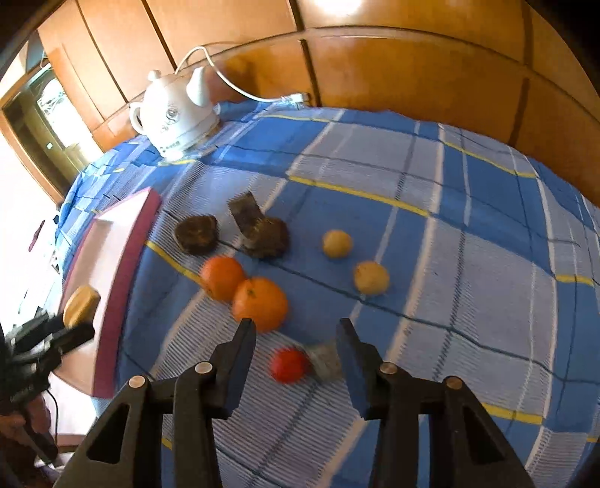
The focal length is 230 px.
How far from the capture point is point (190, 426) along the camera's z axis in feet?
0.155

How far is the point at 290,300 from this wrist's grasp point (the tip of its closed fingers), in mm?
61

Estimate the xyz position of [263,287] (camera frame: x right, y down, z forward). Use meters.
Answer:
(-0.023, 0.018, 0.165)

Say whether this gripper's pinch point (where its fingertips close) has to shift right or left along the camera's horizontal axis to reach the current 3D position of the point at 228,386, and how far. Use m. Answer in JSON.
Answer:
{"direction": "left", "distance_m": 0.024}

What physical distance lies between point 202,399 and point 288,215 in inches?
7.97

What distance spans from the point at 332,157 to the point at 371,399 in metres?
0.275

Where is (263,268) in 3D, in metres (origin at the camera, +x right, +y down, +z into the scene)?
(-0.029, 0.005, 0.210)

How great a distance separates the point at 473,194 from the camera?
0.198 metres

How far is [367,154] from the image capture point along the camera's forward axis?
26.3cm

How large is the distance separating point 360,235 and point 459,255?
98mm

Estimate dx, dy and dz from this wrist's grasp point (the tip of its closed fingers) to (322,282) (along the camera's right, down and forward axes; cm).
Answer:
(2.2, -2.0, 6.3)

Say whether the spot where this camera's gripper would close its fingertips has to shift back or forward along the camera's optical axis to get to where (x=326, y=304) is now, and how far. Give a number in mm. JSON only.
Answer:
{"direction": "forward", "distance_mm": 53}

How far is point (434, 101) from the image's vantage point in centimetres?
26.7

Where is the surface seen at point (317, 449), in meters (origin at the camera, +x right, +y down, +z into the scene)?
(0.015, 0.130, 0.121)

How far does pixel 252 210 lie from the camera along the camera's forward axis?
21.6 cm

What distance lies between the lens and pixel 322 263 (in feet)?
0.660

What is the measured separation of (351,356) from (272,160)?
27.6 cm

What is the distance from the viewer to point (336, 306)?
179mm

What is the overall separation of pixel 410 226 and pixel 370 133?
0.585 ft

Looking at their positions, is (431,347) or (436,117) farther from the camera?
(436,117)

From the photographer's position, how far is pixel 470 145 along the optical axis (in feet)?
0.788

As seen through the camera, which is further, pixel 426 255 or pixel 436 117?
pixel 436 117

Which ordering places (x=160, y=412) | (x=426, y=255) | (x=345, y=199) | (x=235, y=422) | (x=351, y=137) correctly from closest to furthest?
(x=160, y=412) → (x=235, y=422) → (x=426, y=255) → (x=345, y=199) → (x=351, y=137)

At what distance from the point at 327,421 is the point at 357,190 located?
0.219m

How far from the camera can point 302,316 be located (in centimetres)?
18.0

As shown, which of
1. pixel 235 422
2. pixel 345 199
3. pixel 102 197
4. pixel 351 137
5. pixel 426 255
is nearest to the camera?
pixel 235 422

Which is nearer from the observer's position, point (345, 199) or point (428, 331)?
point (428, 331)
